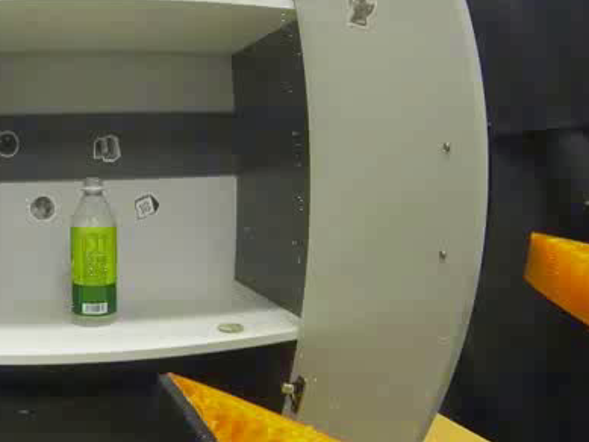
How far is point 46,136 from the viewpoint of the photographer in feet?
2.180

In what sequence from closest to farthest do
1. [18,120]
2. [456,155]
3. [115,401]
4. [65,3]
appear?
1. [456,155]
2. [65,3]
3. [18,120]
4. [115,401]

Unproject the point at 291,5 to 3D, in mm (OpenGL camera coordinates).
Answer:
(19, 289, -556)

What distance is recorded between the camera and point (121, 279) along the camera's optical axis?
76.8cm

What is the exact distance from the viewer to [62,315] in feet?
2.004

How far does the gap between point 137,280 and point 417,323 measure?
51.3 centimetres

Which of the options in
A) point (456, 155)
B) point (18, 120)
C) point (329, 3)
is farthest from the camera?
point (18, 120)

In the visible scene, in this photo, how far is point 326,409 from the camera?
563 millimetres

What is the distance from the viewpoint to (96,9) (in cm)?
47.5

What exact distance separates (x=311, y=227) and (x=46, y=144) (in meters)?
0.424

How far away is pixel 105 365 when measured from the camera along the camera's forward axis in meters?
0.784

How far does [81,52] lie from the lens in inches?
26.39

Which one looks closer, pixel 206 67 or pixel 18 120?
pixel 18 120

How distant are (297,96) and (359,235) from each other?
22.4cm

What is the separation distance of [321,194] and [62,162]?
40.5cm

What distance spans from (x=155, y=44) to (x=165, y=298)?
0.443m

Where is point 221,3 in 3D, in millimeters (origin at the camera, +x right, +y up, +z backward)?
(-64, 279, -515)

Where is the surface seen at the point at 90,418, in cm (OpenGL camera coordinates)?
(-28.0, -35.8, -66.5)

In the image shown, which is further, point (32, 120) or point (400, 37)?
point (32, 120)

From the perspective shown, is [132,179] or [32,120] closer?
[32,120]

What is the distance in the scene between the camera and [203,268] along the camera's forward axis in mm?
840

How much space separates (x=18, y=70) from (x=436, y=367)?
71.4 centimetres

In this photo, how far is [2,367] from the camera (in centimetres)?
69.2
